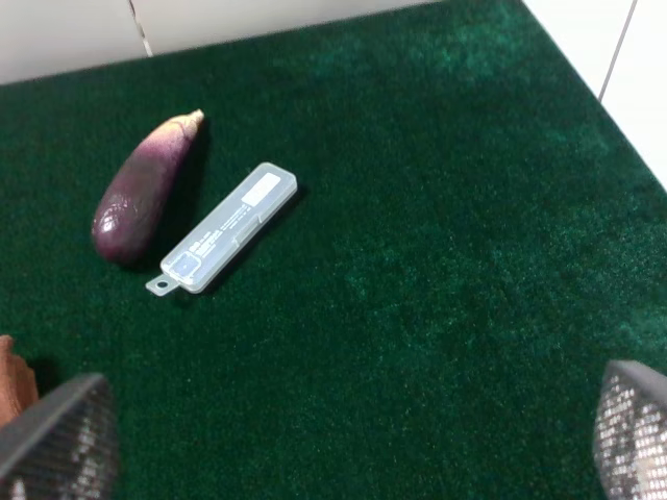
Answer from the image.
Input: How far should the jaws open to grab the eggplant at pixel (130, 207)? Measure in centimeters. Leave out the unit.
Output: 4.0
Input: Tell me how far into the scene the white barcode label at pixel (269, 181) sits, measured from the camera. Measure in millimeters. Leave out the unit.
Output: 501
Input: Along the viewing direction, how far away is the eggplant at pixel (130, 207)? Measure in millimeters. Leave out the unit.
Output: 462
